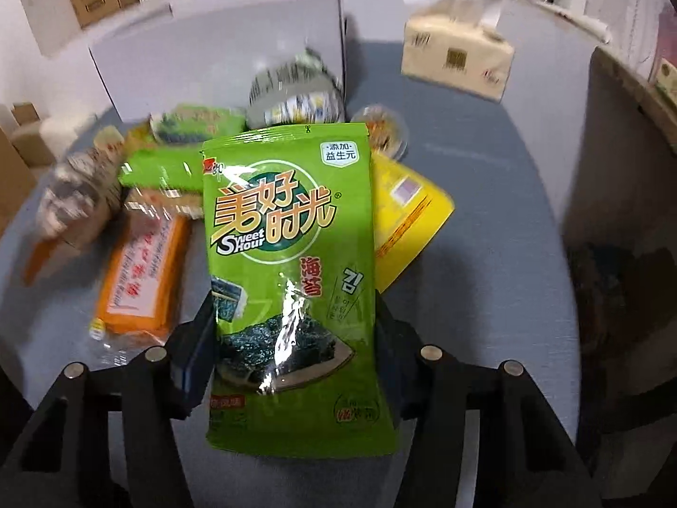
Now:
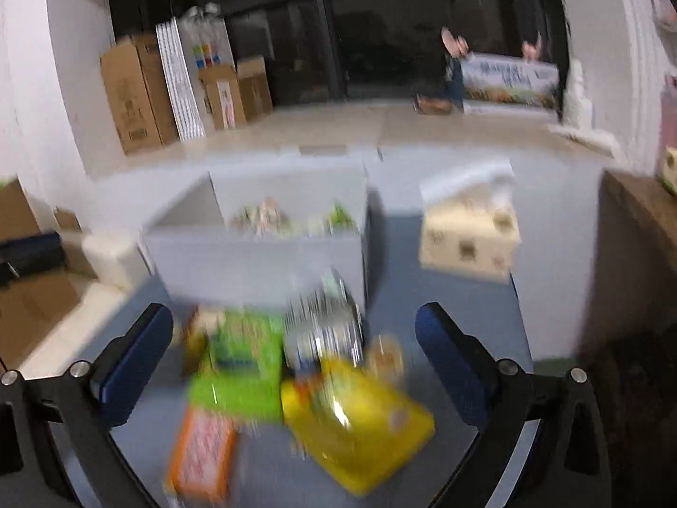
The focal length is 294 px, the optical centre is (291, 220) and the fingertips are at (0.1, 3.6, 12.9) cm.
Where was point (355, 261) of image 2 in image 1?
[333, 25]
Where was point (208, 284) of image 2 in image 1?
[161, 90]
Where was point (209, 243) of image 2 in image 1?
[162, 25]
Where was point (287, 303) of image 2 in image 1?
[252, 84]
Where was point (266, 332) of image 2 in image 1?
[224, 116]
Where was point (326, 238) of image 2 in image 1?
out of view
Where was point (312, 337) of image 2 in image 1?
[282, 102]
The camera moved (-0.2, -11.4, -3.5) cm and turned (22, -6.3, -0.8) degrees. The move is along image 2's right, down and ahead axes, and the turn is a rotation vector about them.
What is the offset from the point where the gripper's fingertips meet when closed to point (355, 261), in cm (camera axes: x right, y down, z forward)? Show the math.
In image 1: (333, 25)
Lens distortion: too large to triangulate
Depth ≈ 28.7 cm
Right of the camera ≈ 6.4 cm
Down from the camera ≈ 4.1 cm
From the fingertips = (right, down, depth) − fingertips = (6.4, 4.1, 28.7) − (0.1, 3.6, 12.9) = (6.3, 0.5, 15.8) cm
Between the fingers? no
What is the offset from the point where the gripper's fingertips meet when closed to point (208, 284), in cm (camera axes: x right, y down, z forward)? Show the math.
In image 1: (161, 90)
Lens distortion: too large to triangulate
Depth ≈ 36.3 cm
Right of the camera ≈ -10.8 cm
Down from the camera ≈ 8.3 cm
From the fingertips = (right, down, depth) − fingertips = (-10.8, 8.3, 36.3) − (0.1, 3.6, 12.9) = (-10.9, 4.7, 23.4) cm
Between the fingers? no
